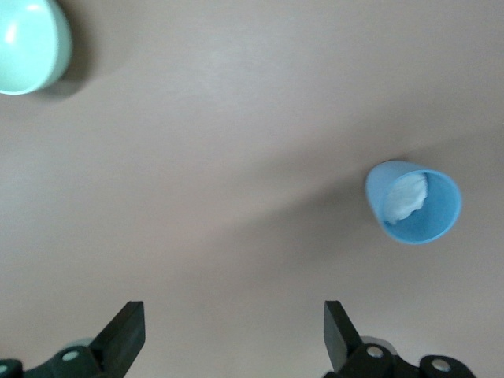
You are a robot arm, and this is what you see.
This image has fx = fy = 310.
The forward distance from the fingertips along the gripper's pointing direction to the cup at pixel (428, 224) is 0.169 m.
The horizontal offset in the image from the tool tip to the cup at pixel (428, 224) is 0.200 m right.
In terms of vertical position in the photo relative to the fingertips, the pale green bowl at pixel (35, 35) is further up.
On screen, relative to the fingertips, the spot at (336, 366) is lower.
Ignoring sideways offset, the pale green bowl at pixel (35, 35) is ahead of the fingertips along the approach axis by 0.228 m.
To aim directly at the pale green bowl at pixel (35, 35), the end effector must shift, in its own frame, up.
